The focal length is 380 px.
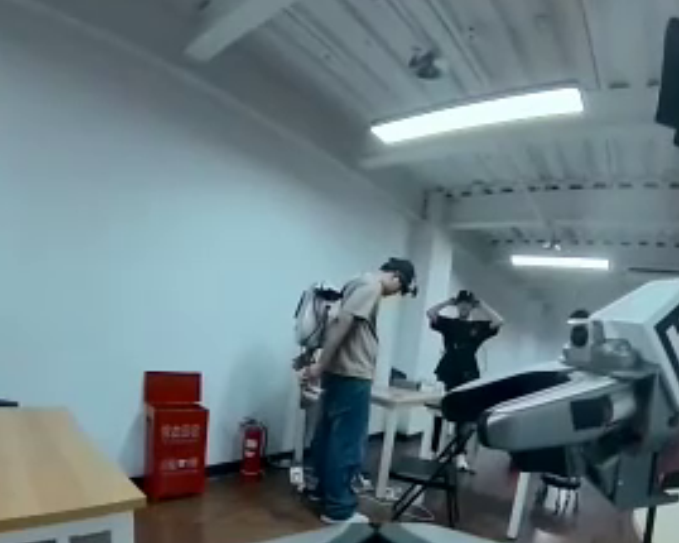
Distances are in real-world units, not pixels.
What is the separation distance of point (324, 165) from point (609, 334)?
2.643 metres

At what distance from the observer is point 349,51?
6.731 ft

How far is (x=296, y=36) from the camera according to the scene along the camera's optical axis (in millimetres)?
1979

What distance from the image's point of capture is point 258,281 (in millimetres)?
2340

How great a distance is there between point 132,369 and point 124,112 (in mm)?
1229

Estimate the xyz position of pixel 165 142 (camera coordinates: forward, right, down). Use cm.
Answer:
(188.0, -87.2, -66.1)

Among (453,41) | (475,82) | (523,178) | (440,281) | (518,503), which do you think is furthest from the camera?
(440,281)

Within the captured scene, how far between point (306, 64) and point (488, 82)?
1.054 m

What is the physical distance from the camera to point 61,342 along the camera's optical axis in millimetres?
1519

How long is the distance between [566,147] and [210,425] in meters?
3.111

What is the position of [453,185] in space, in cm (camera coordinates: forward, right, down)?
(373.3, 111.1, -88.2)

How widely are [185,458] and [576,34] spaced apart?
2.840 m

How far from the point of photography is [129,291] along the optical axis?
69.56 inches

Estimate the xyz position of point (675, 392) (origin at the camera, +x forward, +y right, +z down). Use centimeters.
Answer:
(16.7, 19.9, 6.5)

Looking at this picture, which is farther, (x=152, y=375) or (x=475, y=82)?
(x=475, y=82)

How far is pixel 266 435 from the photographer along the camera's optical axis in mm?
2346

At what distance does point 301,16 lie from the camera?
5.977ft

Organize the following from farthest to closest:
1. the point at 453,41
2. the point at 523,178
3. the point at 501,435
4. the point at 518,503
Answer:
the point at 523,178, the point at 453,41, the point at 518,503, the point at 501,435

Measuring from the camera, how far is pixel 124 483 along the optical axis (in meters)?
0.585

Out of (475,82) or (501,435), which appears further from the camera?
(475,82)

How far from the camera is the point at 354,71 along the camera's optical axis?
2.222 meters

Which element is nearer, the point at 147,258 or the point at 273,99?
the point at 147,258

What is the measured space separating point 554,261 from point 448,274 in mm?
1227
